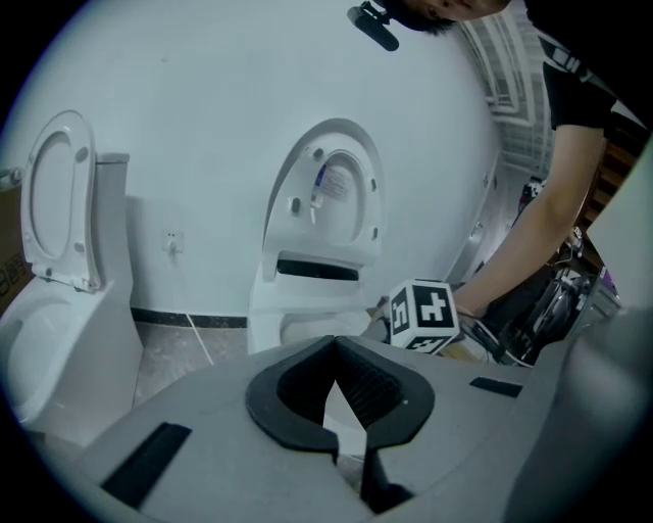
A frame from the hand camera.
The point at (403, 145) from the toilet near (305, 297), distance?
About 860 millimetres, straight-line.
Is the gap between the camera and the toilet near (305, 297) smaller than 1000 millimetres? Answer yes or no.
yes
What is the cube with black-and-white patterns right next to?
The person's hand
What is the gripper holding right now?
The gripper doesn't appear to be holding anything.
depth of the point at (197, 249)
The camera is 466 millimetres from the point at (197, 249).
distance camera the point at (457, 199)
Roughly 1124 millimetres from the viewpoint.
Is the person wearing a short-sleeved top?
Yes, the person's sleeve is short and dark.
